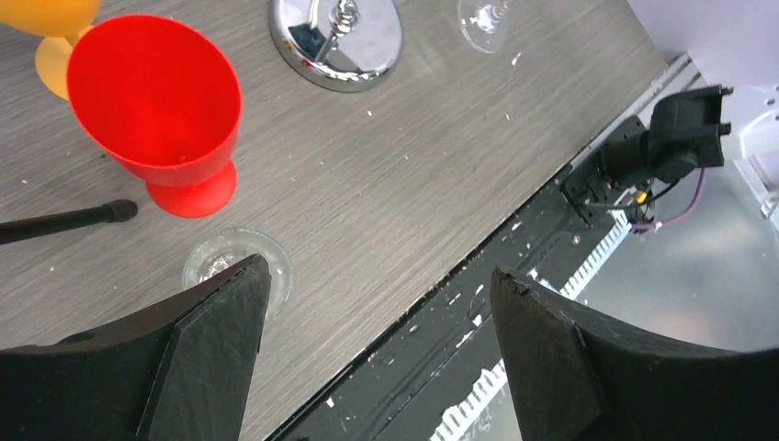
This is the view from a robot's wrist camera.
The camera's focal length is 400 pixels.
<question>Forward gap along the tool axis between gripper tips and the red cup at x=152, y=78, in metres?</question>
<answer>0.147 metres</answer>
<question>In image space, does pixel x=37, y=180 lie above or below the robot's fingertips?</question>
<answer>Above</answer>
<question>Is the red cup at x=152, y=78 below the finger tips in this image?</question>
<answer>No</answer>
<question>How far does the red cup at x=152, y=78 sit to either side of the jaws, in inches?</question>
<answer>Left by 5.7 inches</answer>
